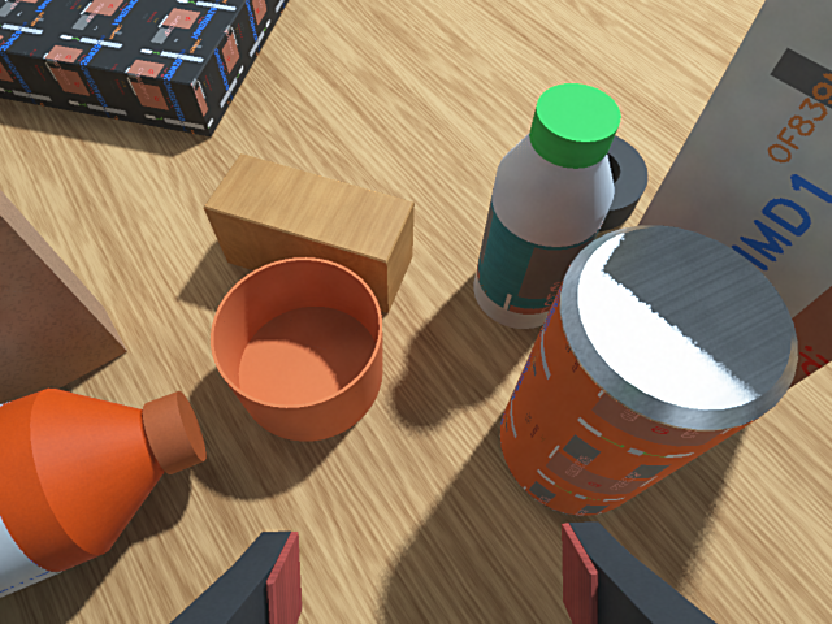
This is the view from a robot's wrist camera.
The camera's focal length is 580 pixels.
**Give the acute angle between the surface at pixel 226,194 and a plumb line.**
about 90 degrees

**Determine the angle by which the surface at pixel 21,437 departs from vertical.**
about 83 degrees

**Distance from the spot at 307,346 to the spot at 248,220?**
about 66 millimeters

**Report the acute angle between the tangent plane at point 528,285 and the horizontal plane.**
about 90 degrees

